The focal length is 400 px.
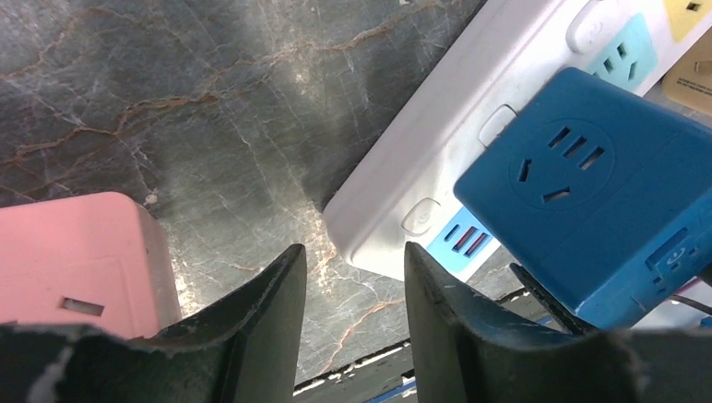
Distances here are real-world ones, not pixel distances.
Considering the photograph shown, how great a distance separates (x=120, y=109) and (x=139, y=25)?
0.025m

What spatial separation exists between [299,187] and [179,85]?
58 mm

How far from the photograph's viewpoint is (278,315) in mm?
95

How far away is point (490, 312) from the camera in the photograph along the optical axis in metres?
0.083

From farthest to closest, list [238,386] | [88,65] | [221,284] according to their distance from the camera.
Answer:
1. [221,284]
2. [88,65]
3. [238,386]

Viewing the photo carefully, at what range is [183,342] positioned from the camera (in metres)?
0.064

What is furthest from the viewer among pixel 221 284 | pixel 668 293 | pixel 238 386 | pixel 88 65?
pixel 221 284

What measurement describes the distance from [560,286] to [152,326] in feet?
0.360

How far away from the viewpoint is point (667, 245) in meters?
0.109

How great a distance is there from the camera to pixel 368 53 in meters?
0.135

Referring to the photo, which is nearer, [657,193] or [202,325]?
[202,325]

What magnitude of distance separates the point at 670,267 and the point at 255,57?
138mm

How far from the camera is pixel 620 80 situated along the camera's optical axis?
0.151 metres

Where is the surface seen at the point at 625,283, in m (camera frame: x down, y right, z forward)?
(0.024, 0.077, 0.113)

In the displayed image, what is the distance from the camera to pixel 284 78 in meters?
0.128

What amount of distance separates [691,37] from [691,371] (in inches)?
6.96

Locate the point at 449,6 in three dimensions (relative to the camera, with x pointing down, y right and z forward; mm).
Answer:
(-67, 32, 137)

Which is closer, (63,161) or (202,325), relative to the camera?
(202,325)

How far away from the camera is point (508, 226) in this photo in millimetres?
131

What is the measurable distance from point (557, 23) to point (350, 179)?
8.9 centimetres

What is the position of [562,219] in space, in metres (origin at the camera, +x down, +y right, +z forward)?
(0.005, 0.063, 0.122)

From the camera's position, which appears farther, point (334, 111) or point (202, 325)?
point (334, 111)

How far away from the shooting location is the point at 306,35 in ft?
0.403
